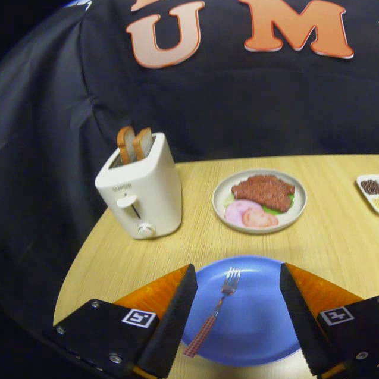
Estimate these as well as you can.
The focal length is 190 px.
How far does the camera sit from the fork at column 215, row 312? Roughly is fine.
Approximately 0.22 meters.
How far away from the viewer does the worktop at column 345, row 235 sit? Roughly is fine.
Approximately 0.26 meters.
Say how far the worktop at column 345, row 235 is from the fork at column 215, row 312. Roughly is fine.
Approximately 0.27 meters.
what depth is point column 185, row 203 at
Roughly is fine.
Approximately 0.47 meters.
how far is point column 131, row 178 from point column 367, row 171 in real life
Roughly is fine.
Approximately 0.59 meters.
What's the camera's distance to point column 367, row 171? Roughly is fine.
Approximately 0.38 meters.
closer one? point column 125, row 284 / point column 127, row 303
Point column 127, row 303.
